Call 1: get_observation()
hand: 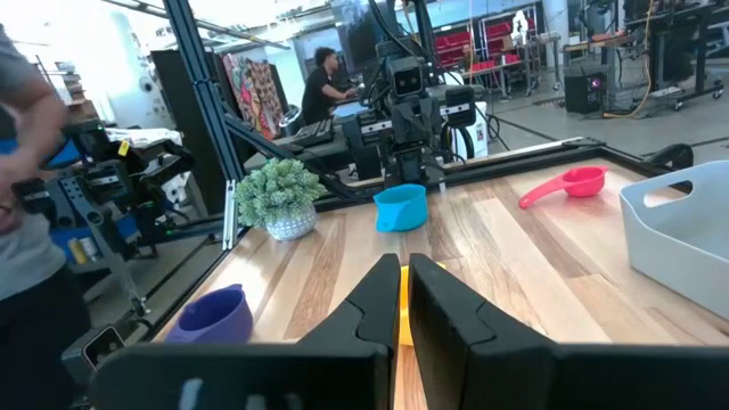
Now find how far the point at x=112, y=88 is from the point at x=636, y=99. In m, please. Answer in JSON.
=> {"result_m": 6.4}
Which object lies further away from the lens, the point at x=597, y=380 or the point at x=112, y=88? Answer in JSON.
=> {"result": "point at x=112, y=88"}
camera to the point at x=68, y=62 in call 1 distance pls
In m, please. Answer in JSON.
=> {"result_m": 4.3}
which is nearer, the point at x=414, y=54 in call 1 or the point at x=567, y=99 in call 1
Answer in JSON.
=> {"result": "point at x=414, y=54 in call 1"}
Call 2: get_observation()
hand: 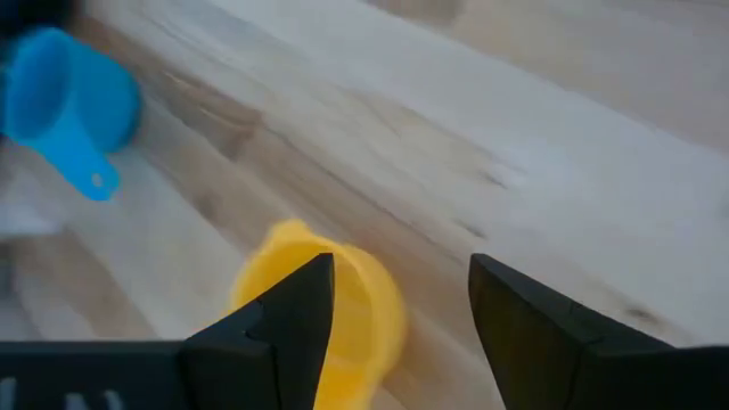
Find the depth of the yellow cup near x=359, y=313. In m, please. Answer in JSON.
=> {"result_m": 0.2}
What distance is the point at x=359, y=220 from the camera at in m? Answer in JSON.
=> {"result_m": 0.2}
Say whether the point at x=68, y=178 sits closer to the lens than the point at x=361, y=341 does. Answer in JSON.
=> {"result": false}
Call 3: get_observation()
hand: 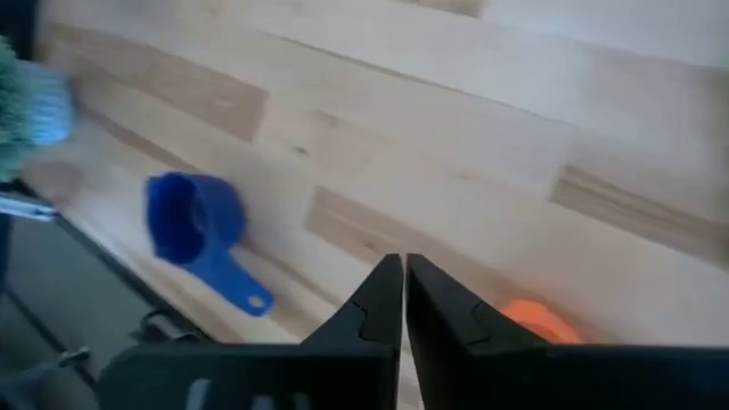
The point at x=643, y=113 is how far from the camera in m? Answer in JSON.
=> {"result_m": 0.2}
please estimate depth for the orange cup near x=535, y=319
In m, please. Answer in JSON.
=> {"result_m": 0.2}
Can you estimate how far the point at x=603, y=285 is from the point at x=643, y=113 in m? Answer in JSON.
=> {"result_m": 0.1}
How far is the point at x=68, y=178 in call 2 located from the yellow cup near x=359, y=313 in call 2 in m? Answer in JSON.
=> {"result_m": 0.2}
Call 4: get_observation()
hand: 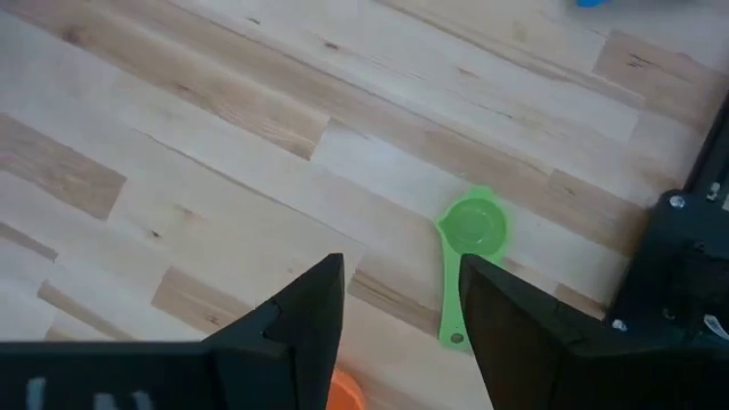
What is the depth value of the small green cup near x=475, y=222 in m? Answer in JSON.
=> {"result_m": 0.3}
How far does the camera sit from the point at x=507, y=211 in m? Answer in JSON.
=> {"result_m": 0.3}
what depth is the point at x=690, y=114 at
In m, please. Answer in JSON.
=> {"result_m": 0.3}
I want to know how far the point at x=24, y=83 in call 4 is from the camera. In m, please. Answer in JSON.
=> {"result_m": 0.3}
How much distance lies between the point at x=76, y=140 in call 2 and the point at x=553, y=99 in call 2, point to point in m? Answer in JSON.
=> {"result_m": 0.3}
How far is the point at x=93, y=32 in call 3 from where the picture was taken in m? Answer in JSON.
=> {"result_m": 0.4}
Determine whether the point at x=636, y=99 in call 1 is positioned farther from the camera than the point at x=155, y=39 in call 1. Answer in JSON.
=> {"result": false}
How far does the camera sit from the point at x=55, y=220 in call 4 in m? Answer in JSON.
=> {"result_m": 0.3}
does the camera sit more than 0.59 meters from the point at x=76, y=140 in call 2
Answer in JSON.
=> {"result": false}
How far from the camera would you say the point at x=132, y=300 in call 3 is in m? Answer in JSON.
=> {"result_m": 0.4}
